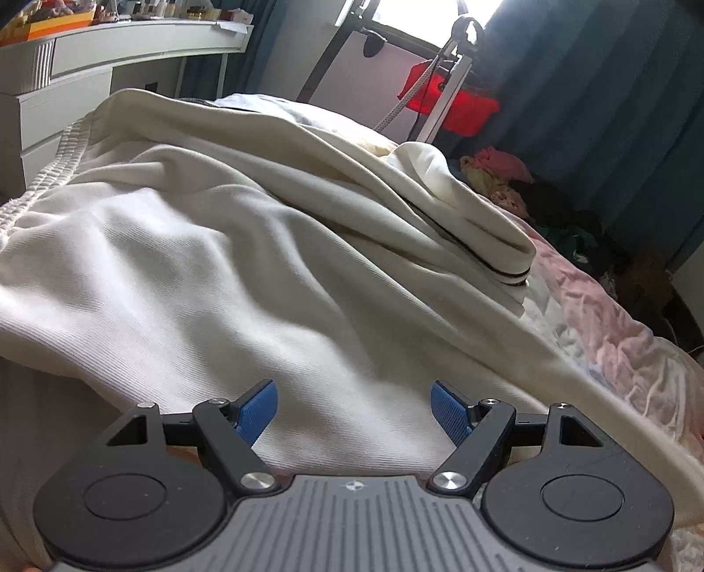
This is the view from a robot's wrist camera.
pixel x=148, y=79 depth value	45 in
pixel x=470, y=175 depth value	46 in
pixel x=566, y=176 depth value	47 in
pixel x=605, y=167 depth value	43 in
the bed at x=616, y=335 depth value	21 in
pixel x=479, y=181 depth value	45 in
